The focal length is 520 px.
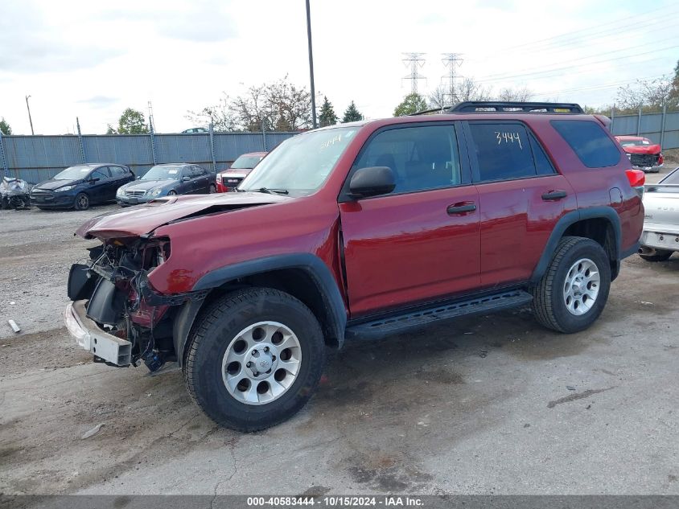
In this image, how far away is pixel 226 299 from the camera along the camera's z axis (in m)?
3.22

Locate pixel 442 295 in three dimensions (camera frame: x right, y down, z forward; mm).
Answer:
(801, 320, 4036)

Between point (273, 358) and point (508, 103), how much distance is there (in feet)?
10.5

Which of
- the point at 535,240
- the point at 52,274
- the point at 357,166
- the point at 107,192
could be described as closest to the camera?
the point at 357,166

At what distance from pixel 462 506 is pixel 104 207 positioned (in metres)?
18.3

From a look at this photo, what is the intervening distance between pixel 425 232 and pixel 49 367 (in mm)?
3383

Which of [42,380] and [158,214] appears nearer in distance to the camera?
[158,214]

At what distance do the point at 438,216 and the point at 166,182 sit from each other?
1371 centimetres

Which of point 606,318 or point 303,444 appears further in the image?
point 606,318

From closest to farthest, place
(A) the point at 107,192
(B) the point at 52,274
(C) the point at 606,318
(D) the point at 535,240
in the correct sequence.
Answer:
(D) the point at 535,240
(C) the point at 606,318
(B) the point at 52,274
(A) the point at 107,192

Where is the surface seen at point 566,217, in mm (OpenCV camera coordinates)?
(1981, -323, 4506)

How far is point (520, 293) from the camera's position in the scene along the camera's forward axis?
4517mm

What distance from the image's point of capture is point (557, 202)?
446 centimetres

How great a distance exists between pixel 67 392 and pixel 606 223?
4.94 meters

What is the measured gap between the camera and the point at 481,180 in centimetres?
417

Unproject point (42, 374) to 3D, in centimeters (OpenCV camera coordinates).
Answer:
(-247, 100, 430)

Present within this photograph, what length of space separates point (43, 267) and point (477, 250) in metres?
7.22

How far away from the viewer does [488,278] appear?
424 cm

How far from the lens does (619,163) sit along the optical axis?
501cm

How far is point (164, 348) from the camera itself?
11.2 ft

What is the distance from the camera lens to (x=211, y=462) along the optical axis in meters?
3.01

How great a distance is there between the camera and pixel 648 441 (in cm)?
305
